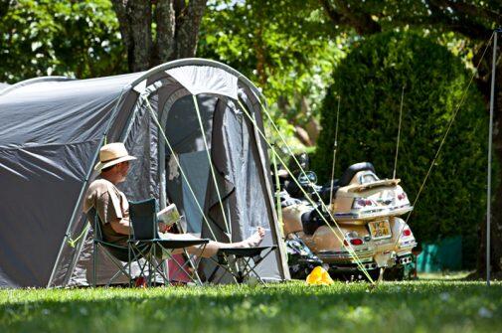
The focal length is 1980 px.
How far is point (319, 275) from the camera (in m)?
17.703
